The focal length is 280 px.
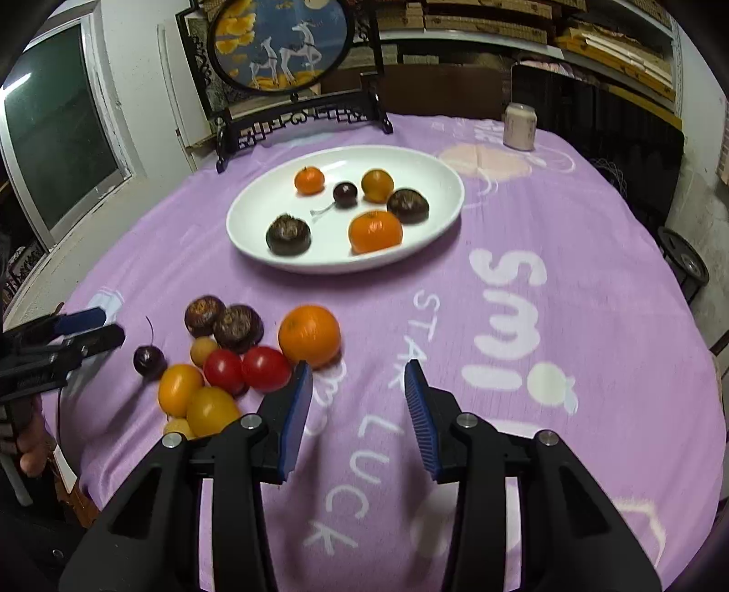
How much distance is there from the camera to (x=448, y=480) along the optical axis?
6.4cm

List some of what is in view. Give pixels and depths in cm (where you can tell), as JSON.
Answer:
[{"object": "round painted screen", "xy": [278, 43]}, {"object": "white plate", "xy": [419, 168], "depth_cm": 31.9}, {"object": "can", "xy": [520, 126], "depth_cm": 38.3}]

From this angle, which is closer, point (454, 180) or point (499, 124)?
point (454, 180)

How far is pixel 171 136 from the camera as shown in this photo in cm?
102.4

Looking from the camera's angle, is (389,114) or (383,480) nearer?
(383,480)

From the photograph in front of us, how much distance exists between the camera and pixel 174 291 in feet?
0.812

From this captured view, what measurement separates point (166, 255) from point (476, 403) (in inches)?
14.81

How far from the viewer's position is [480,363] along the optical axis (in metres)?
0.167

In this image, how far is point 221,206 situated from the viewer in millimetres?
362

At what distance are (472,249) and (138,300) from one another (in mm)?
357

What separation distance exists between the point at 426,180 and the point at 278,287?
211mm

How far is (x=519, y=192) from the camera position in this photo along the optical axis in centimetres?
29.9

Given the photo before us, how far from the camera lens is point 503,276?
0.697 ft

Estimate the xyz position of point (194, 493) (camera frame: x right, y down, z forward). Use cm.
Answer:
(-4.9, 5.8, 5.7)

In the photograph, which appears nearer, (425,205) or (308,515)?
(308,515)

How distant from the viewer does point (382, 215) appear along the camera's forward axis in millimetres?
218

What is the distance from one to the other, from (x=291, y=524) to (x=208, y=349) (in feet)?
0.424

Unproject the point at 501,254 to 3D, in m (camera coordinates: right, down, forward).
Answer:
(0.128, -0.039, 0.230)
